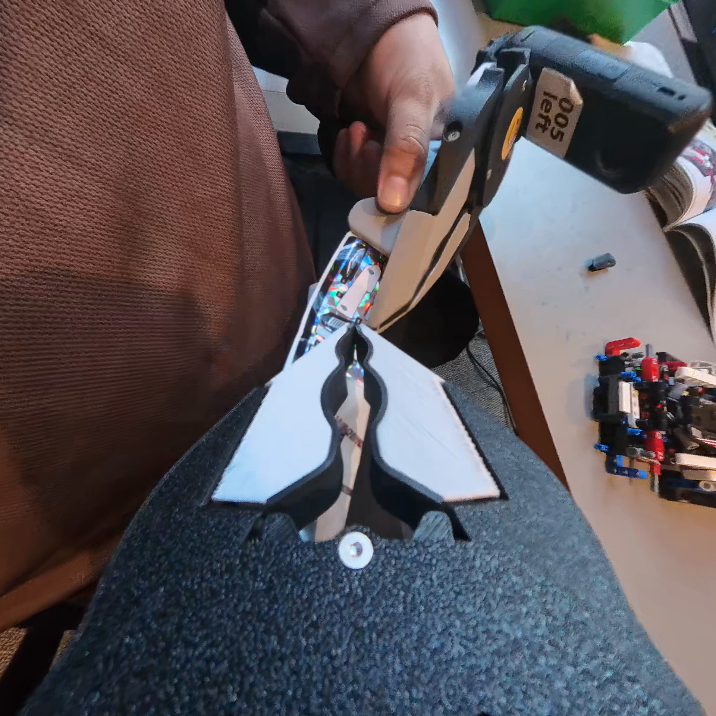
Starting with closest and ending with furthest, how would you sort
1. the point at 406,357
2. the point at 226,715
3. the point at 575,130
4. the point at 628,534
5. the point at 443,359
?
the point at 226,715, the point at 406,357, the point at 575,130, the point at 628,534, the point at 443,359

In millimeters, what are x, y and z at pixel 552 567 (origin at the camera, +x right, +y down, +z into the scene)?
(34, 37, 53)

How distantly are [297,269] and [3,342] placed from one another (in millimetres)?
151

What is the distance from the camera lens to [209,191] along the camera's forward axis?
108mm

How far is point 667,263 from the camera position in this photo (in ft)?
1.15

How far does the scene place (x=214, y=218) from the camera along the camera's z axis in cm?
11.4

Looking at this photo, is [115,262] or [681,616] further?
[681,616]

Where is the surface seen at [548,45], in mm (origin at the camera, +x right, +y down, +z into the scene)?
(102, -167, 161)

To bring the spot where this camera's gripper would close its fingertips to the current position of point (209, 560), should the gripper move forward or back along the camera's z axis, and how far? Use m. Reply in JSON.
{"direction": "back", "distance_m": 0.103}

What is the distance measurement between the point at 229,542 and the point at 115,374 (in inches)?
2.57

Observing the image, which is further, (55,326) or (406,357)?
(406,357)

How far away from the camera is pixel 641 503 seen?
26.2cm

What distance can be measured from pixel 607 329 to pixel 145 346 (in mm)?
362

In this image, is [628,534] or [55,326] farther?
[628,534]

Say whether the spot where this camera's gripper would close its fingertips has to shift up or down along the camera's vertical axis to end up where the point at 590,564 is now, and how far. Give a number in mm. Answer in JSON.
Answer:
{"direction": "down", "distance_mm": 51}

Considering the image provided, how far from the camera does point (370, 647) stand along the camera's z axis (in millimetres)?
41

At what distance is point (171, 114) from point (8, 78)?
3.4 cm

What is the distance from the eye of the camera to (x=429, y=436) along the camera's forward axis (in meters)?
0.08

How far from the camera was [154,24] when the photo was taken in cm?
8.1

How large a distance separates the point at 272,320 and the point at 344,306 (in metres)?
0.05

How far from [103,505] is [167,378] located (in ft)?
0.19

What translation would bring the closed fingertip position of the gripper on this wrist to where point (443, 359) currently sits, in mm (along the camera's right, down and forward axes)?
(128, 16, 296)

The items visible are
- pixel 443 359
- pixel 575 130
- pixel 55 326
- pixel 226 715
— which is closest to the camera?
pixel 226 715

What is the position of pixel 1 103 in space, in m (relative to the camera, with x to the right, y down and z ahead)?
(-0.074, -0.053, 0.062)

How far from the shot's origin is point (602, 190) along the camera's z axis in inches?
12.90

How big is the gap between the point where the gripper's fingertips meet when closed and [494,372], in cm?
109.9

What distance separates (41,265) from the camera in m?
0.07
